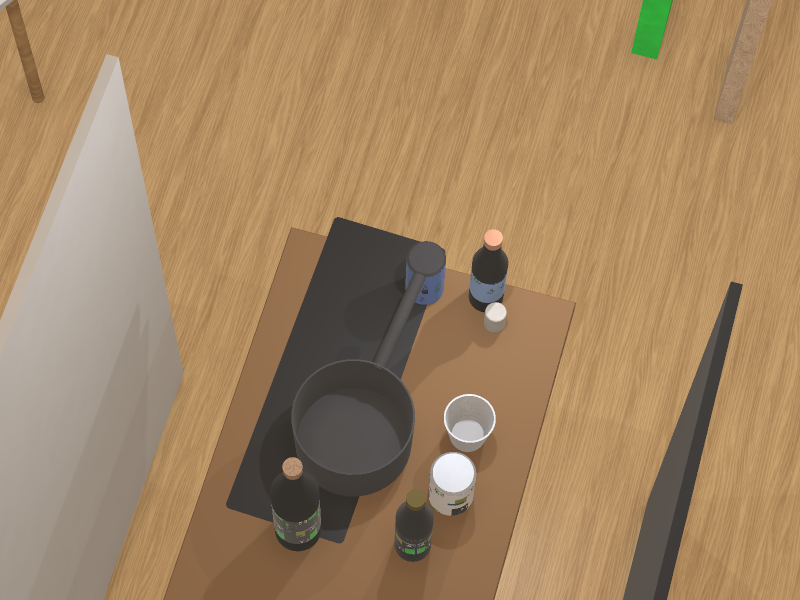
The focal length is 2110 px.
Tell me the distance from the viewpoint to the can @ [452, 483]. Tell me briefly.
Around 11.0 feet.

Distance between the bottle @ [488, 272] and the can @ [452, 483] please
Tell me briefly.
Best guess: 1.2 feet.

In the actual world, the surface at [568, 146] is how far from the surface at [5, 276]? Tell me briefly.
Just about 4.2 feet.

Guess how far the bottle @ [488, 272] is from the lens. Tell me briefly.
Looks like 11.4 feet.

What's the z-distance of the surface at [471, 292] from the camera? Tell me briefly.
11.7 feet.

